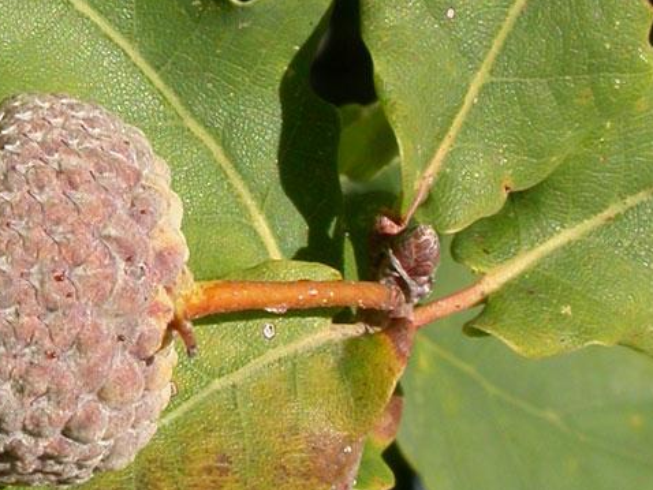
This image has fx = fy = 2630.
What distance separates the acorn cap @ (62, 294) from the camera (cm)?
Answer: 13.8 centimetres.
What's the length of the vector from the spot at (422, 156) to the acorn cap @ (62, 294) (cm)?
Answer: 2.7 centimetres.
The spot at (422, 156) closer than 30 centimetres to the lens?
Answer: Yes.
